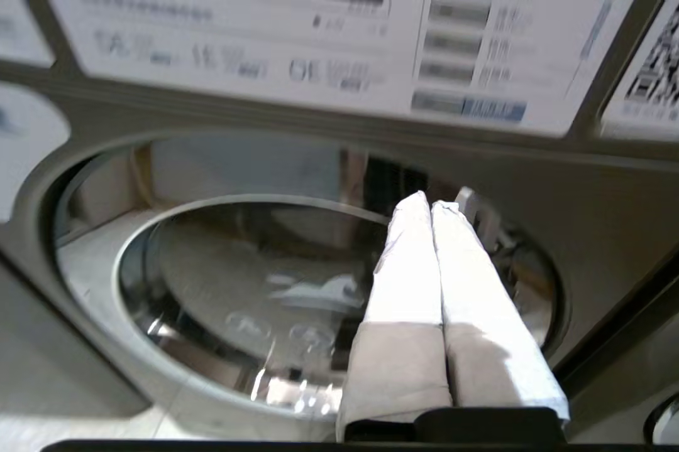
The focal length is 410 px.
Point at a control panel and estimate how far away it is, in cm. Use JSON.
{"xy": [304, 56], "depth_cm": 22.9}
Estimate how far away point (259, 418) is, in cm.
72.5
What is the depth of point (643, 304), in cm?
46.2
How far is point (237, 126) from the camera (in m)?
0.27
